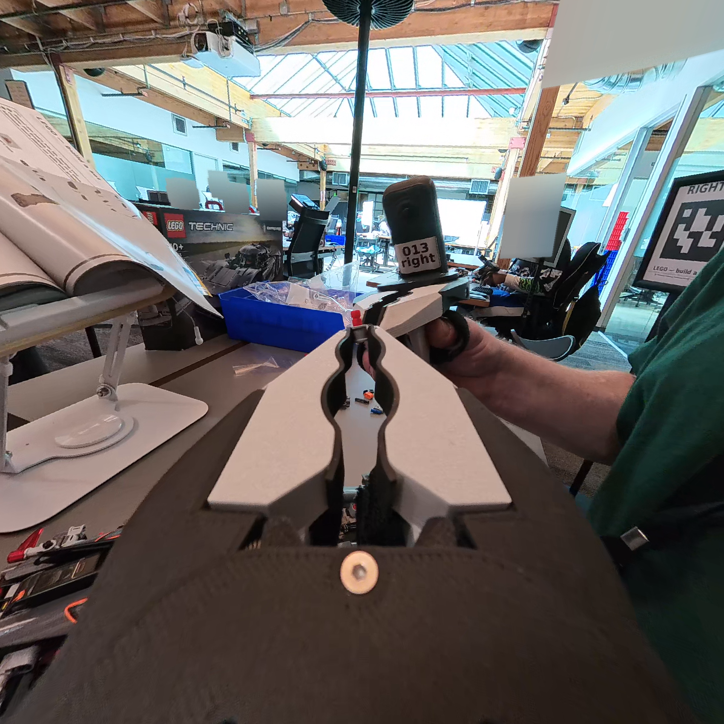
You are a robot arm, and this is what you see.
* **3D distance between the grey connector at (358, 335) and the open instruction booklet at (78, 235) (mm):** 304
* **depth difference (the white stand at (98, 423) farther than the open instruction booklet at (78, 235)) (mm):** 104
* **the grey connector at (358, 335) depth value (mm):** 141
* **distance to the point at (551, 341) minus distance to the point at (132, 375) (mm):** 90
